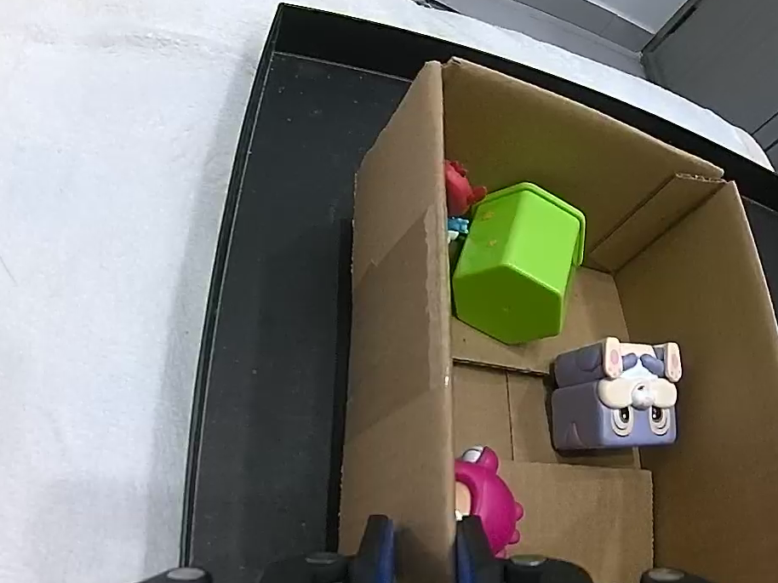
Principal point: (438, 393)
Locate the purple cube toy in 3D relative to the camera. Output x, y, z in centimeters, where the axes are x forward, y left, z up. (25.3, -7.8, -0.4)
